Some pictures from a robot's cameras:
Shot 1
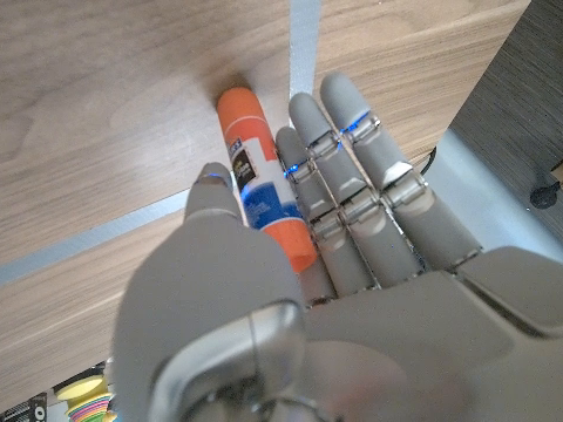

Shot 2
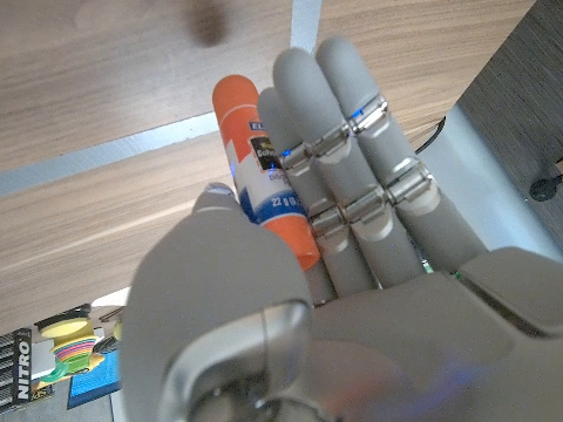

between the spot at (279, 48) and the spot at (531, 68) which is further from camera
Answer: The spot at (531, 68) is further.
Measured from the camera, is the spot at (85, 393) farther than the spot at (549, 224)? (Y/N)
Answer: Y
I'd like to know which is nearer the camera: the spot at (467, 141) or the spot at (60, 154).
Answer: The spot at (60, 154) is closer to the camera.
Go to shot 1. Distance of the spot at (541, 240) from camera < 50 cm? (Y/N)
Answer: N
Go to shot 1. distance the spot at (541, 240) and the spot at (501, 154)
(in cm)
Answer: I'd say 42.5 cm.
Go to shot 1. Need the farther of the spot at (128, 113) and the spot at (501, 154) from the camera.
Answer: I think the spot at (501, 154).
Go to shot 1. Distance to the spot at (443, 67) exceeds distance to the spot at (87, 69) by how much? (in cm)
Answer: The spot at (443, 67) sits 10.8 cm further back.
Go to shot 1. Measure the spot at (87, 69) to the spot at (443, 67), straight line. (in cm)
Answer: I'd say 26.3 cm.
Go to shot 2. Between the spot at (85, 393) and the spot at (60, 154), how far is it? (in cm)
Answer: That's roughly 160.2 cm.
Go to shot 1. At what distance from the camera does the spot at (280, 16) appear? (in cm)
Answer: Somewhere near 14.1 cm.
